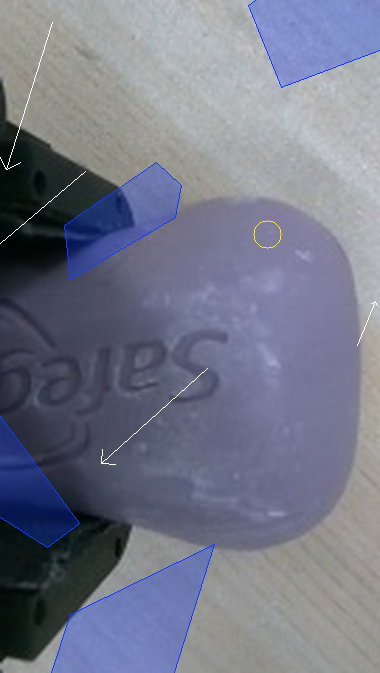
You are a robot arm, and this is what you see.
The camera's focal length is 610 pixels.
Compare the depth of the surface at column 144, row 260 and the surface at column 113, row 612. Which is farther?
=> surface at column 113, row 612
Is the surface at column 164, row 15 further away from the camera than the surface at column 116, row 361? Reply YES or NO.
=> YES.
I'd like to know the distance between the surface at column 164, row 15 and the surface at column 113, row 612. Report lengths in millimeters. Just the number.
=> 110
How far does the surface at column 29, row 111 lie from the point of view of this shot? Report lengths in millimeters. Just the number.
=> 106
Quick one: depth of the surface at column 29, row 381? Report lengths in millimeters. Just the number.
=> 69
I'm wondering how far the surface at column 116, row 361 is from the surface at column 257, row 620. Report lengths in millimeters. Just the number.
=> 73
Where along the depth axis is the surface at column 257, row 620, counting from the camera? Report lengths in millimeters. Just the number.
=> 117
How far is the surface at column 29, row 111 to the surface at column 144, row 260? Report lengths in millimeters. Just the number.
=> 52
